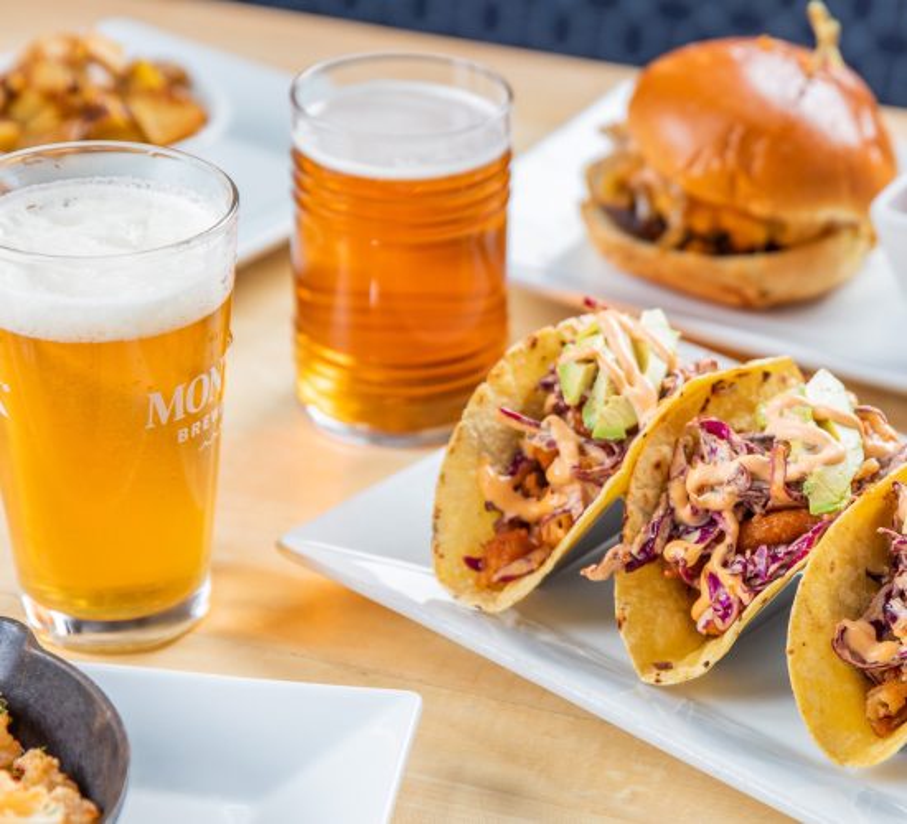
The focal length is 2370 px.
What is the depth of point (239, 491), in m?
0.819
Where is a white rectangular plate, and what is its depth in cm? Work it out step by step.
Position in the image: (233, 127)
Edge pixels: (134, 20), (289, 234)
Apparent size = √((289 - 134)² + (234 - 20)²) = 264 px
True size ≈ 11.7 cm
Depth = focal length · true size / apparent size = 2370 · 11.7 / 264 = 105.0 cm
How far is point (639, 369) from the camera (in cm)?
72.6
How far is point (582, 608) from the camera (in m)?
0.733
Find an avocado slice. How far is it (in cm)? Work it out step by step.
Position in the image: (836, 473)
Edge pixels: (828, 371), (833, 511)
Apparent size = √((833 - 828)² + (511 - 371)²) = 140 px
True size ≈ 4.0 cm
Depth = focal length · true size / apparent size = 2370 · 4.0 / 140 = 67.7 cm
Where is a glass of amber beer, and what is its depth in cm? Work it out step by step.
Position in the image: (398, 239)
Edge pixels: (388, 440), (404, 55)
Apparent size = √((404 - 388)² + (440 - 55)²) = 385 px
True size ≈ 13.6 cm
Depth = focal length · true size / apparent size = 2370 · 13.6 / 385 = 83.7 cm
